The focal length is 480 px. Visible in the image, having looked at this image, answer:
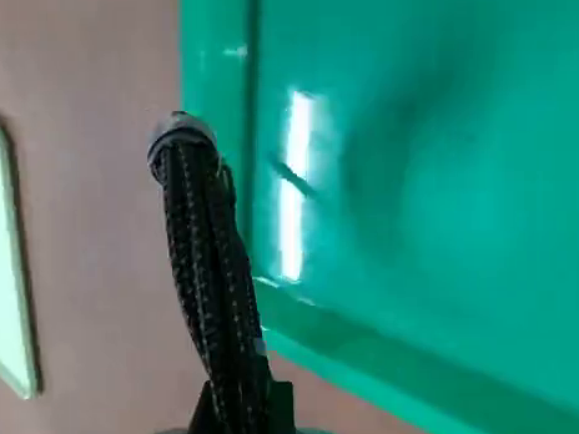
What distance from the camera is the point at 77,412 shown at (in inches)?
22.24

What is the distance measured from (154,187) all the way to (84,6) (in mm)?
153

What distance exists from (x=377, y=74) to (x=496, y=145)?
66mm

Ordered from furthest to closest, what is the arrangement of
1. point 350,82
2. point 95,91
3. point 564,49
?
point 95,91 > point 350,82 > point 564,49

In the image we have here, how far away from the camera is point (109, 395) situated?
50.1 centimetres

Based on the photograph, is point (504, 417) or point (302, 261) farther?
point (302, 261)

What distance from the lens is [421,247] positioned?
24.3 centimetres

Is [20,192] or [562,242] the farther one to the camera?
[20,192]

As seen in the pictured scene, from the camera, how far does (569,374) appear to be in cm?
21.2

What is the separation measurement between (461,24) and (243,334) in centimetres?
16.3

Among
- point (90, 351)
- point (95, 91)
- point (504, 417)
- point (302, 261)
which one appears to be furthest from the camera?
point (90, 351)

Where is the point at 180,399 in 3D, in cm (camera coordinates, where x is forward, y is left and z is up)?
(41.3, 9.5, -16.0)

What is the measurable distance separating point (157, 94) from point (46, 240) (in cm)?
26.4

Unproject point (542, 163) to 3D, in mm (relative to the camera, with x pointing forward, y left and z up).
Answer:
(201, -104, 22)

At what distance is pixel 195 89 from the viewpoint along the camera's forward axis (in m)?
0.280

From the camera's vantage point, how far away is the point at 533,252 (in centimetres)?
21.0

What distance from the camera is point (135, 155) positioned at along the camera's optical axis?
378 mm

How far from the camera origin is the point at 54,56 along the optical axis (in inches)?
16.61

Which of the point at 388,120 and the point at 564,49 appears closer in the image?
the point at 564,49

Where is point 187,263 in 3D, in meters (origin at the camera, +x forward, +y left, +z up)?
(0.137, 0.029, -0.013)

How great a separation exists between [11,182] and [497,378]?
52.3 cm

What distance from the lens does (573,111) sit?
0.191 m

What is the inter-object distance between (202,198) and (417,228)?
13.4 centimetres
